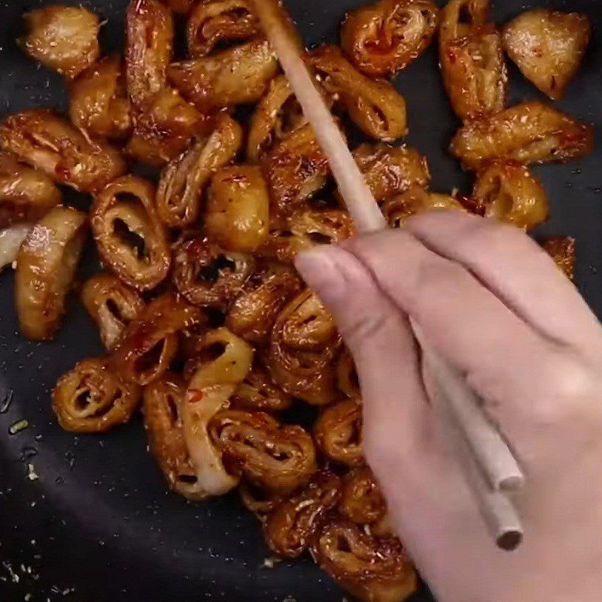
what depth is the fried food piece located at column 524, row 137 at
0.417 meters
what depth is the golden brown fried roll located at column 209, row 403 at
0.403 meters
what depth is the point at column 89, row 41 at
0.416 meters
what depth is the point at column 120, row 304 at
0.412 meters
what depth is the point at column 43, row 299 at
0.414 meters
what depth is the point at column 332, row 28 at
0.425 meters
